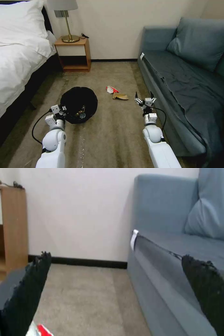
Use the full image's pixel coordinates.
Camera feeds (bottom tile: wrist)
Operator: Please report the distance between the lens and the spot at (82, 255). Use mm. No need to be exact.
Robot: Approx. 1306 millimetres.
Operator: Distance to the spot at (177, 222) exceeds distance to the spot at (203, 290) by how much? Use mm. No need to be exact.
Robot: Approx. 1046 millimetres.
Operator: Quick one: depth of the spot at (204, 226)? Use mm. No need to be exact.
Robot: Approx. 986 millimetres.
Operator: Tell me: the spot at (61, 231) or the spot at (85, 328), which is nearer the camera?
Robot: The spot at (85, 328).
